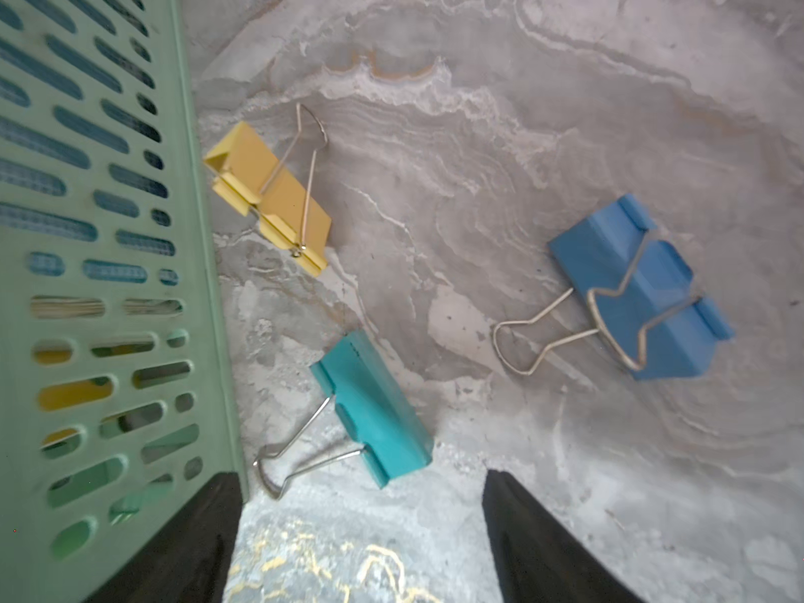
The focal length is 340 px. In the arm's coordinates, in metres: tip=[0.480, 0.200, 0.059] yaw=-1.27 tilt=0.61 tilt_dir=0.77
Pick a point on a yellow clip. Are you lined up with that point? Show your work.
Yellow clip: at (255, 183)
Spot straight below the gripper: (390, 454)
Error right in the picture ≈ -0.037 m
Error up in the picture ≈ 0.086 m
Picture right, in the arm's axes = (cos(yaw), sin(yaw)) = (cos(-1.27), sin(-1.27)) = (0.296, -0.955)
Picture up, in the arm's axes = (-sin(yaw), cos(yaw)) = (0.955, 0.296)
Move = error right × picture right + error up × picture up = -0.037 × (0.296, -0.955) + 0.086 × (0.955, 0.296) = (0.071, 0.061) m
New position = tip + move = (0.480, 0.200) + (0.071, 0.061) = (0.551, 0.261) m
Length of the move = √(0.071² + 0.061²) = 0.094 m
Lined up (within 0.02 m)? 0.094 ≥ 0.02, so no
